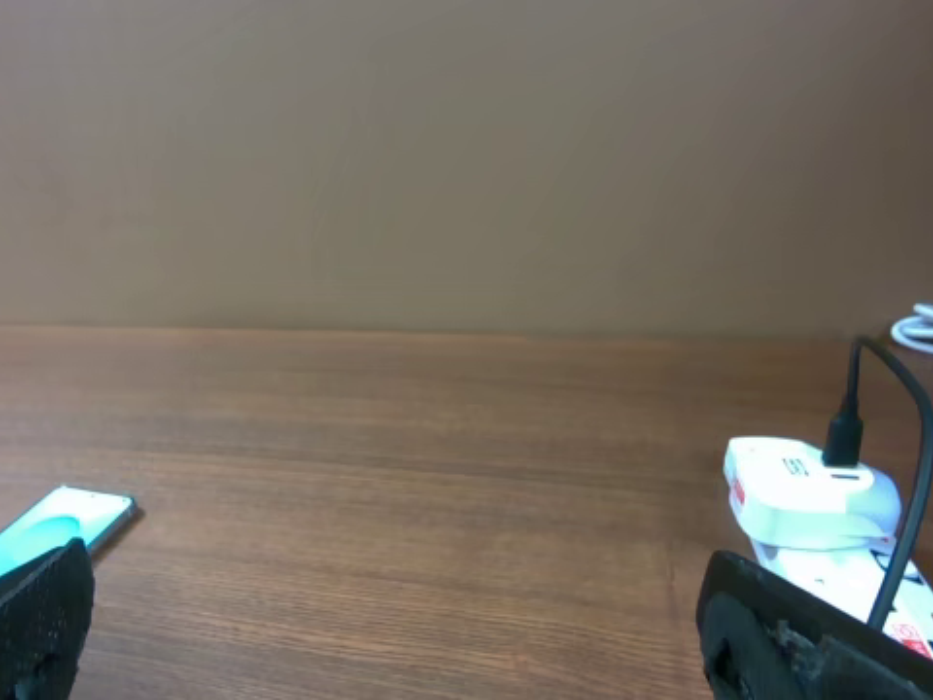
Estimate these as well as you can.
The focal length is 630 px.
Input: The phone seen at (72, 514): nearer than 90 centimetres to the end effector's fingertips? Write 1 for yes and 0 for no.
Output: 1
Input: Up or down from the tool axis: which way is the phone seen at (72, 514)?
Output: down
